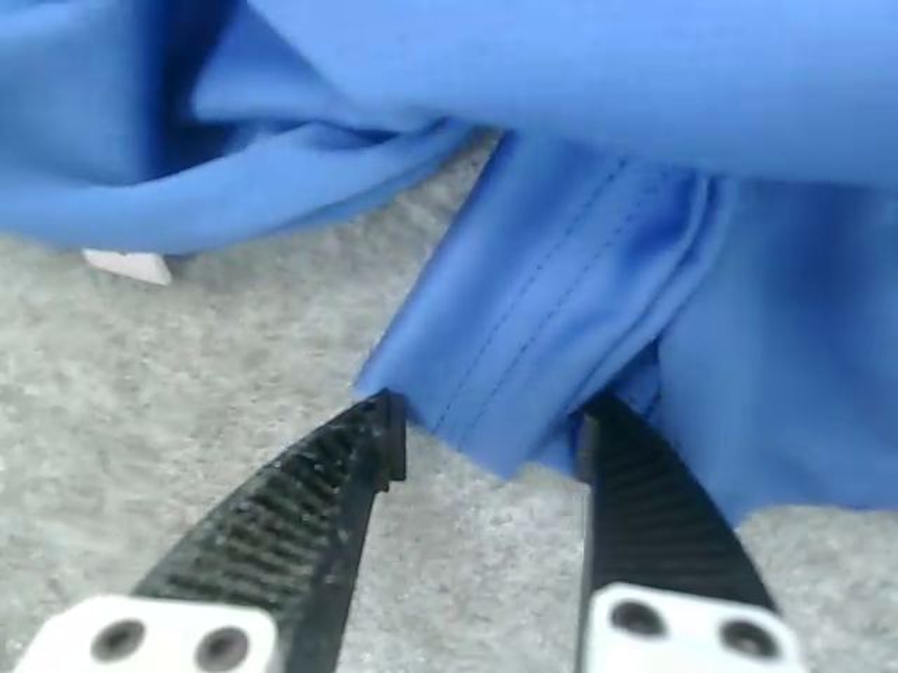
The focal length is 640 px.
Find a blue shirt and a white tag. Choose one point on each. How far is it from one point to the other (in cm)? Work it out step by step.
Blue shirt: pixel (560, 351), depth ≈ 11.4 cm
White tag: pixel (128, 262), depth ≈ 11.8 cm
Offset in the image plane ≈ 8.1 cm
Depth offset = 11.8 − 11.4 = 0.4 cm
Total distance = √(offset in the image plane² + depth offset²) = √(8.1² + 0.4²) = 8.1 cm
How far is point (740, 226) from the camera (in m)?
0.107
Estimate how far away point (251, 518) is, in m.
0.093
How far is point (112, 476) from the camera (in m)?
0.135
